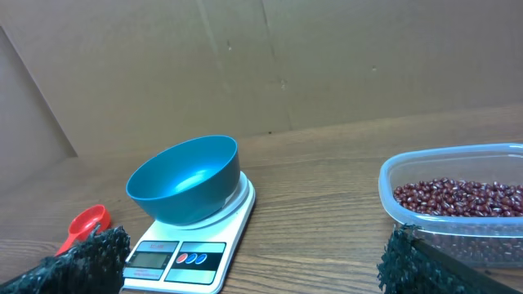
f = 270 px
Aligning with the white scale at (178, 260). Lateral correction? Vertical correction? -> 10.3 centimetres left, then 19.9 centimetres down
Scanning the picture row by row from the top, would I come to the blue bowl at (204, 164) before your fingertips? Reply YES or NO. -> YES
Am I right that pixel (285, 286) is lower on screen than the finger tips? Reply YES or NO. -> YES
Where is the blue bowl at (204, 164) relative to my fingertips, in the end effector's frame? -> 9.8 centimetres left, then 15.2 centimetres down, then 33.8 centimetres forward
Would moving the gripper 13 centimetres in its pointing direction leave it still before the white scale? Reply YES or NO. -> YES
